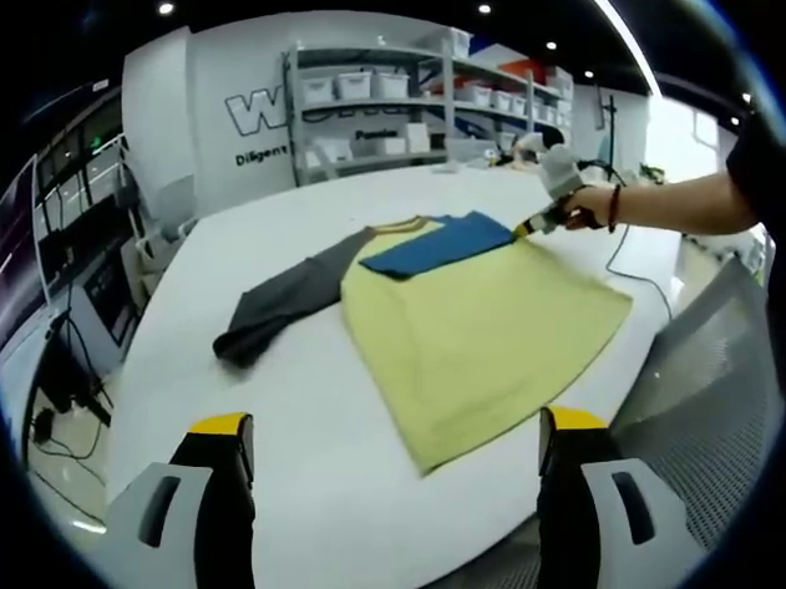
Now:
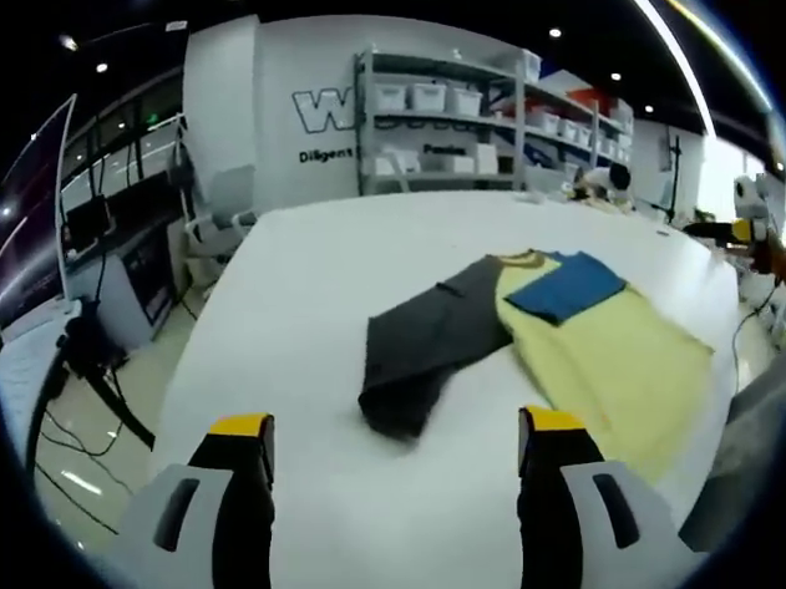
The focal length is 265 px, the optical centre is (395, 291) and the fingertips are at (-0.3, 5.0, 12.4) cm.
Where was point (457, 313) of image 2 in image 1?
[312, 279]
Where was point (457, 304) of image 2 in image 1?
[316, 271]
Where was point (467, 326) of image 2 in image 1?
[316, 289]
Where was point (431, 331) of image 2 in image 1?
[281, 296]
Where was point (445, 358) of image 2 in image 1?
[279, 313]
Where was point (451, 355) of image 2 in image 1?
[286, 311]
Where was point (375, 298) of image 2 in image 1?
[262, 274]
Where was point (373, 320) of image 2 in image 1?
[245, 294]
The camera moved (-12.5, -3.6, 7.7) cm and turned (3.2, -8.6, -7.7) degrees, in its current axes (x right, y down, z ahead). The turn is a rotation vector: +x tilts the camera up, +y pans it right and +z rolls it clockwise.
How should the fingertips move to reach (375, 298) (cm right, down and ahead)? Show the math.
In image 1: (262, 274)
Lens distortion: too large to triangulate
Depth: about 36.5 cm
Right of the camera = (x - centre x) * depth / focal length = (375 - 395) * 36.5 / 265 = -2.8 cm
Down from the camera = (y - centre y) * depth / focal length = (298 - 291) * 36.5 / 265 = 1.0 cm
Offset = (right, down, depth) - fingertips = (-2.8, 1.0, 36.5) - (-0.3, 5.0, 12.4) = (-2.5, -4.0, 24.1) cm
If I closed now, would that point be between the fingertips? no
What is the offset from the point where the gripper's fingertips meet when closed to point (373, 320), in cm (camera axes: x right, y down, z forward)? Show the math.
In image 1: (245, 294)
Lens distortion: too large to triangulate
Depth: about 31.1 cm
Right of the camera = (x - centre x) * depth / focal length = (373 - 395) * 31.1 / 265 = -2.6 cm
Down from the camera = (y - centre y) * depth / focal length = (320 - 291) * 31.1 / 265 = 3.4 cm
Offset = (right, down, depth) - fingertips = (-2.6, 3.4, 31.1) - (-0.3, 5.0, 12.4) = (-2.3, -1.6, 18.7) cm
If I closed now, would that point be between the fingertips? no
